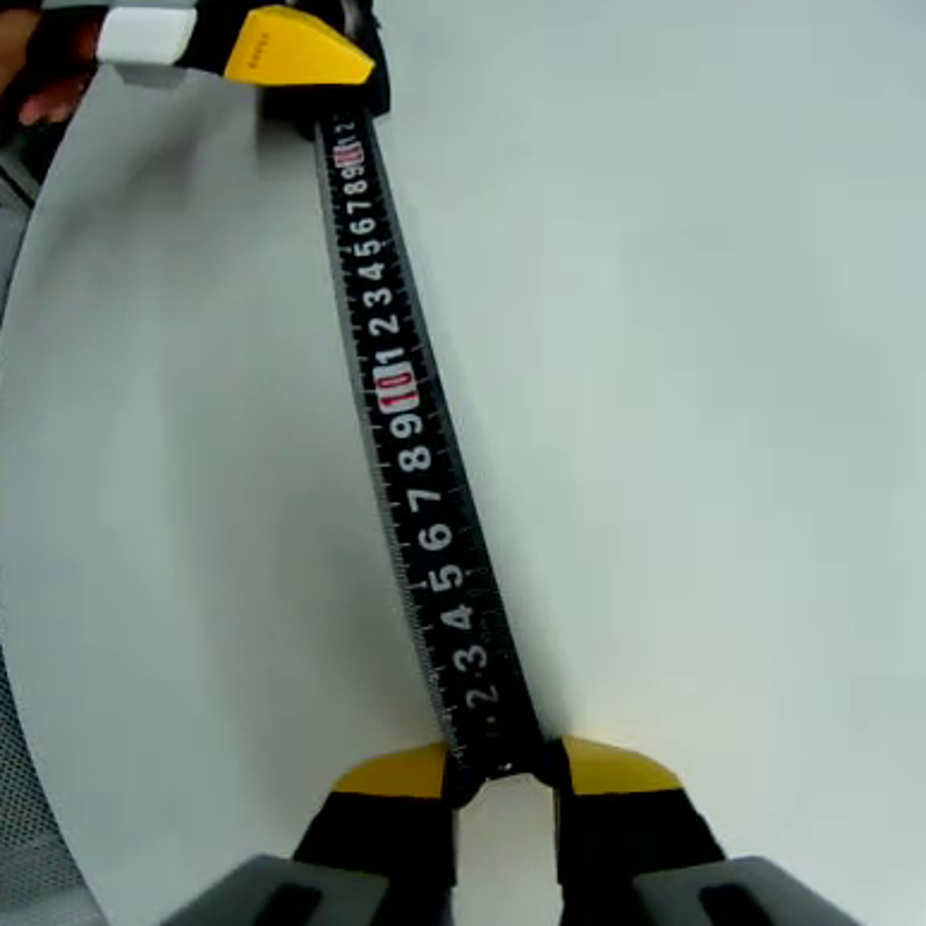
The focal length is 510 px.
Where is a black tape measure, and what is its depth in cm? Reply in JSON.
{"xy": [453, 606], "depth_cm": 11.1}
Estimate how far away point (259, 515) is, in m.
0.14
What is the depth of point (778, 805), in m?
0.12
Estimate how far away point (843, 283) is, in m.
0.14
